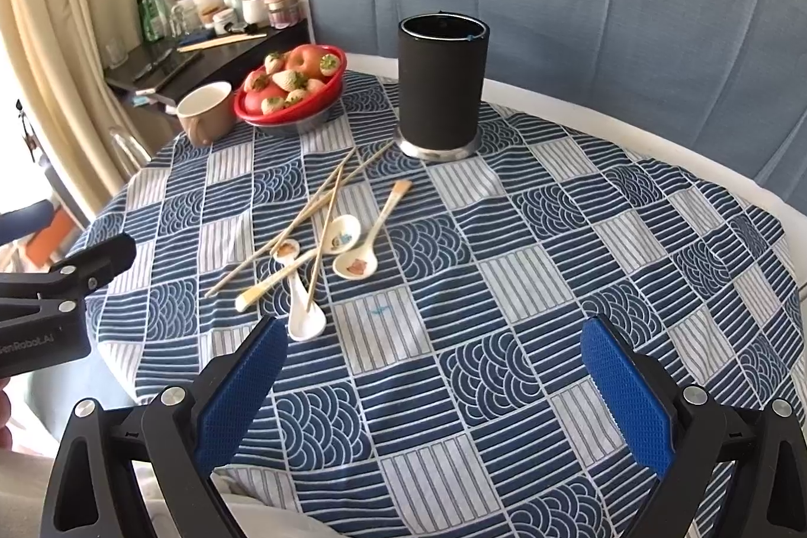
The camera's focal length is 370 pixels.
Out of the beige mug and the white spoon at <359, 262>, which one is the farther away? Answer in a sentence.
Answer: When the beige mug and the white spoon at <359, 262> are compared by camera distance, the farther is the beige mug.
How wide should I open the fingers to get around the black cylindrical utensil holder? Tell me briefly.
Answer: Width-wise, the black cylindrical utensil holder comes in at 9.8cm.
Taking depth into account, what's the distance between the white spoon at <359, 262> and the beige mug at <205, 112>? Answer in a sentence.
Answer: Taking depth into account, the white spoon at <359, 262> and the beige mug at <205, 112> are 33.8cm apart.
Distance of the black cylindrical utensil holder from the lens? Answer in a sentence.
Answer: Relative to the camera, the black cylindrical utensil holder sits at a depth of 35.3cm.
